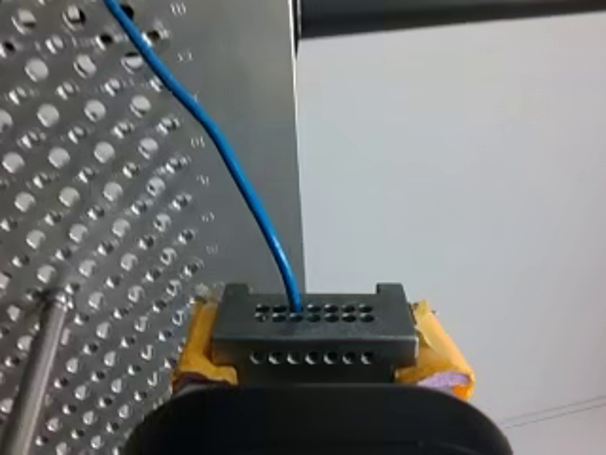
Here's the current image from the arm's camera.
the spot at pixel (120, 374) z-depth: 0.326 m
depth reading for the thin metal rod at (33, 389): 0.236 m
the spot at pixel (10, 101)/the spot at pixel (163, 275) farther from lens: The spot at pixel (163, 275)
the spot at pixel (436, 88) observed depth: 1.033 m
front-most of the spot at pixel (476, 61), the spot at pixel (472, 294): The spot at pixel (476, 61)
depth at the spot at pixel (375, 237): 1.132 m
